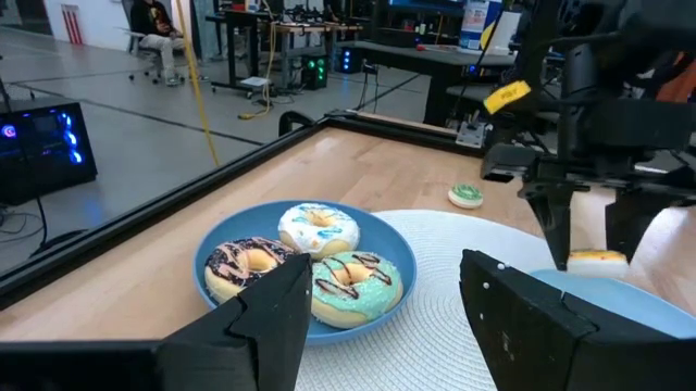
Between the point at (x=191, y=165) and the point at (x=473, y=134), the one that lies farther from the camera is the point at (x=191, y=165).
Of the point at (x=337, y=238) and the point at (x=397, y=66), the camera is farther from the point at (x=397, y=66).
Looking through the camera, the point at (x=259, y=127) is about 373.6 cm away.
From the viewpoint of this photo, the point at (x=188, y=201) is 45.7 cm away.
The distance between the lens and the point at (x=659, y=254) is 45.4 cm.
